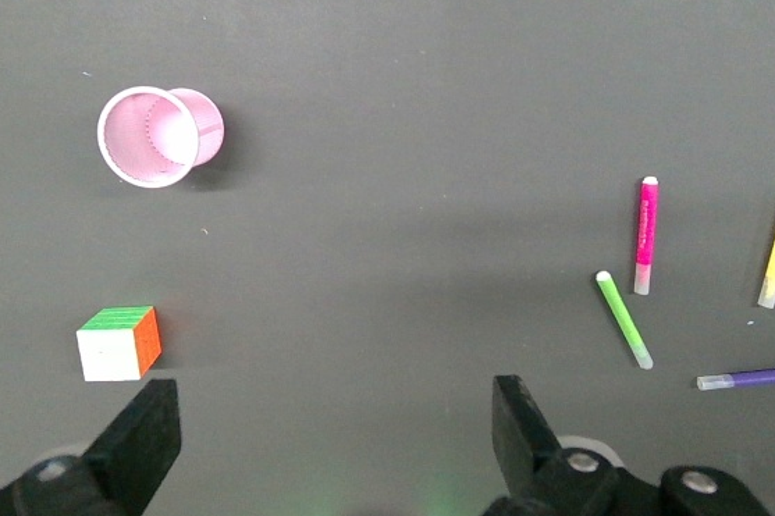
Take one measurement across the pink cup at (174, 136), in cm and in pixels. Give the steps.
Real size ≈ 11.8 cm
Endpoints: (98, 136), (223, 136)
Size in pixels = 223 − 98 = 125 px
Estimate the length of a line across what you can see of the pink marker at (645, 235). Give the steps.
Real size ≈ 13.3 cm
Endpoints: (641, 294), (650, 177)
Size in pixels = √((650 − 641)² + (294 − 177)²) = 117 px
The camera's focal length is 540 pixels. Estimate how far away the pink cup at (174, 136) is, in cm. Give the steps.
Depth = focal length × real size ÷ size in pixels = 540 × 11.8 ÷ 125 = 51.0 cm
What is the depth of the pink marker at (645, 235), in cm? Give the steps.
Depth = focal length × real size ÷ size in pixels = 540 × 13.3 ÷ 117 = 61.4 cm
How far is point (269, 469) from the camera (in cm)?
67.3
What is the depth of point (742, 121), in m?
0.565
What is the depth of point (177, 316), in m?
0.624
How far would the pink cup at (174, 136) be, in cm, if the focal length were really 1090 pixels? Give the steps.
Depth = focal length × real size ÷ size in pixels = 1090 × 11.8 ÷ 125 = 102.9 cm
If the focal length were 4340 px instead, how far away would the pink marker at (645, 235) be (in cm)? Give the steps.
Depth = focal length × real size ÷ size in pixels = 4340 × 13.3 ÷ 117 = 493.4 cm
